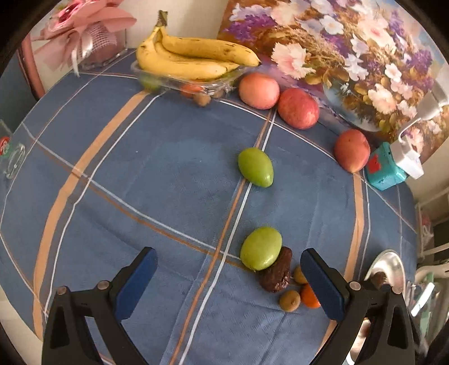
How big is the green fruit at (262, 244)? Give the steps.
Real span ~ 4.9 cm
Endpoints: (250, 269), (271, 227)
Apparent span = sqrt((271 - 250)**2 + (269 - 227)**2) = 47 px
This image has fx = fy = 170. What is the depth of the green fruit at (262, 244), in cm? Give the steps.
Depth = focal length * real span / apparent span = 170 * 4.9 / 47 = 17.7 cm
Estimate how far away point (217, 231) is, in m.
0.19
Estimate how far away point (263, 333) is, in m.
0.16
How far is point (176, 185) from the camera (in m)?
0.20
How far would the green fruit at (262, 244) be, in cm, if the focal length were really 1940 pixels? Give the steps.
Depth = focal length * real span / apparent span = 1940 * 4.9 / 47 = 202.3 cm
